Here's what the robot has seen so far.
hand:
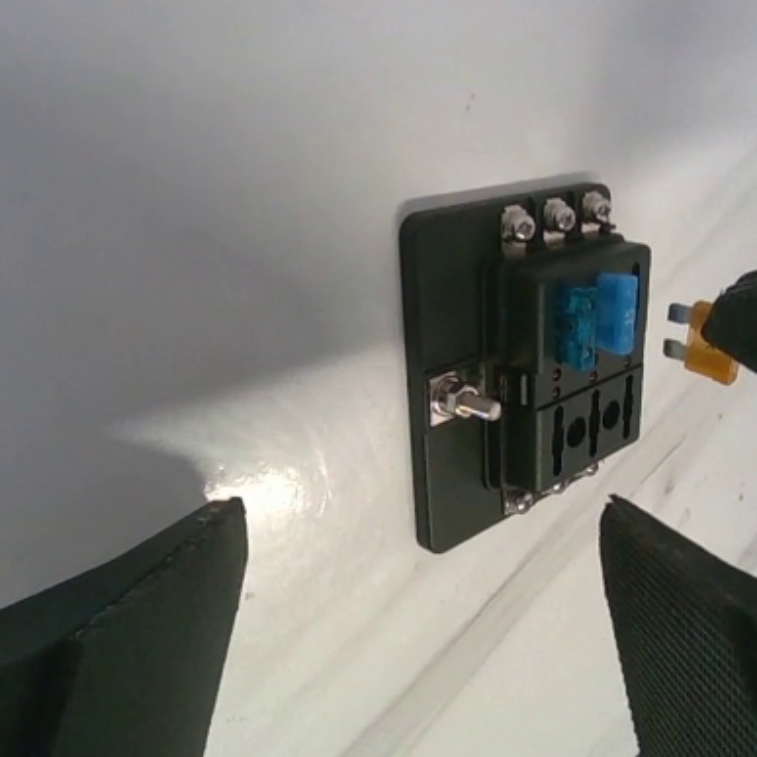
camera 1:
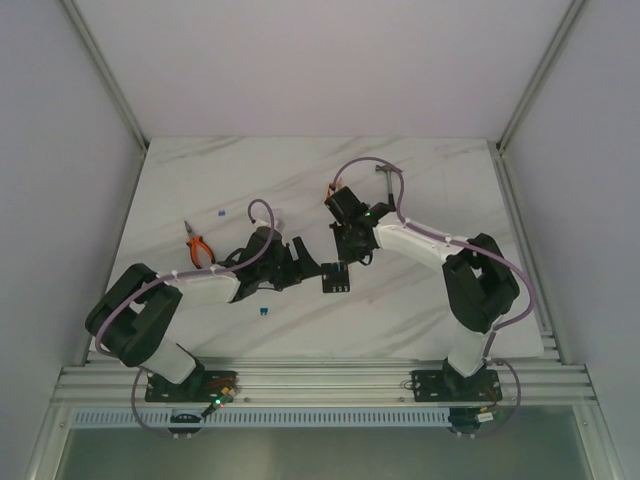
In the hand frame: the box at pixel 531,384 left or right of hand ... right
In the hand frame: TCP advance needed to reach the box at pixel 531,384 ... 3.9 cm
